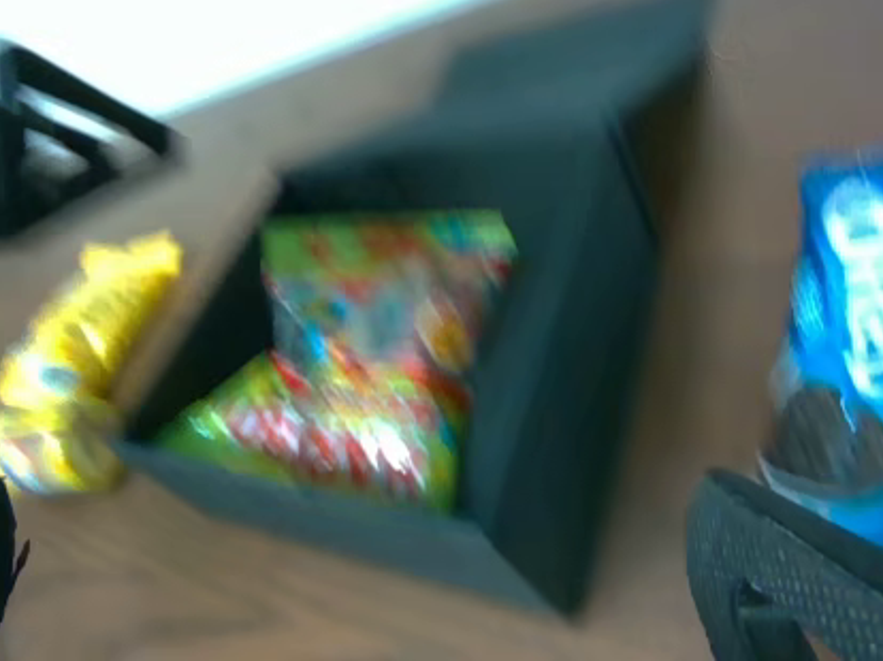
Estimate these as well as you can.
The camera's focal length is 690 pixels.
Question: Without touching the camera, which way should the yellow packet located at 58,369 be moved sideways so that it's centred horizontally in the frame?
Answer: right

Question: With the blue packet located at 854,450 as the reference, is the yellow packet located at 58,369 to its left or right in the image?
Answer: left

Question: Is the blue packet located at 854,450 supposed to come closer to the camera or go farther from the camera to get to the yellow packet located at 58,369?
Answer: farther

